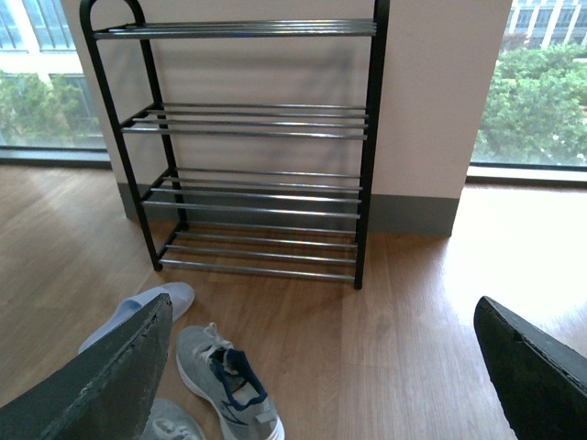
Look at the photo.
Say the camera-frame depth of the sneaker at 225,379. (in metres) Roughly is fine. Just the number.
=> 0.53
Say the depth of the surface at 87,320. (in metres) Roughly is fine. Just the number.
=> 0.77
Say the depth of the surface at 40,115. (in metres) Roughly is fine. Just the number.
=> 1.42
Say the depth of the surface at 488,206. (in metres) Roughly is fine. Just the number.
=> 1.15
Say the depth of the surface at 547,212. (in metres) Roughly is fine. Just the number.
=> 1.11
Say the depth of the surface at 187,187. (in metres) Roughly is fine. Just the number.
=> 1.03
